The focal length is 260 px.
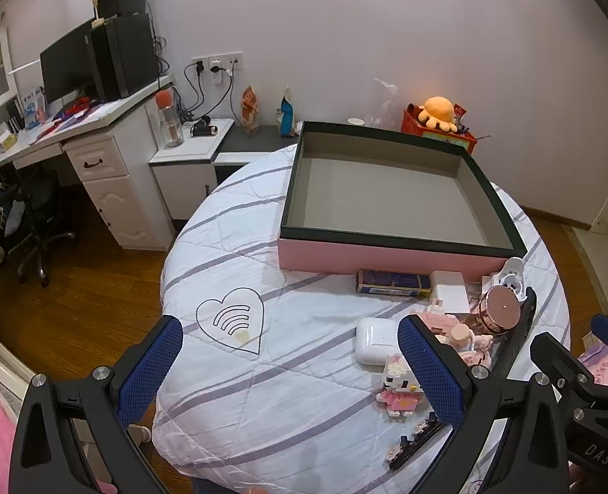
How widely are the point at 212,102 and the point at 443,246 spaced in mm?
1252

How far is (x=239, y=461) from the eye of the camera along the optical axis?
0.475 feet

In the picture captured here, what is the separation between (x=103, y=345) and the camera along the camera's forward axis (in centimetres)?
82.0

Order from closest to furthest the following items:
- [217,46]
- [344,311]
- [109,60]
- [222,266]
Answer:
[344,311]
[222,266]
[109,60]
[217,46]

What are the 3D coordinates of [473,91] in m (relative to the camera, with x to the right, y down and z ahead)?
(0.866, -0.768, 0.919)

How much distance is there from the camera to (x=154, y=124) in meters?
0.89

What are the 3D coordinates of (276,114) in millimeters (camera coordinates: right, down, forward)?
(-116, -591, 1047)

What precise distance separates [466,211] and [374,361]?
0.28m

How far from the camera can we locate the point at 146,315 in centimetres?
94.2

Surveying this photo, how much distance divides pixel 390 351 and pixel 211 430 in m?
0.16

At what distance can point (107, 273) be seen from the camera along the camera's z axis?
1050 millimetres

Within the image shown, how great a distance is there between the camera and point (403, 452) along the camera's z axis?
142mm

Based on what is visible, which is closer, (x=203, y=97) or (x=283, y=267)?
(x=283, y=267)

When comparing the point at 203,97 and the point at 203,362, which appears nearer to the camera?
the point at 203,362

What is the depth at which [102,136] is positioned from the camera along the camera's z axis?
2.128 feet

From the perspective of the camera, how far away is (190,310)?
226mm

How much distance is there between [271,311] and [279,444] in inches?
4.72

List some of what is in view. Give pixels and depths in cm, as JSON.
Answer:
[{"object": "smooth earbud case", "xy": [373, 339], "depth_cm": 20.1}]
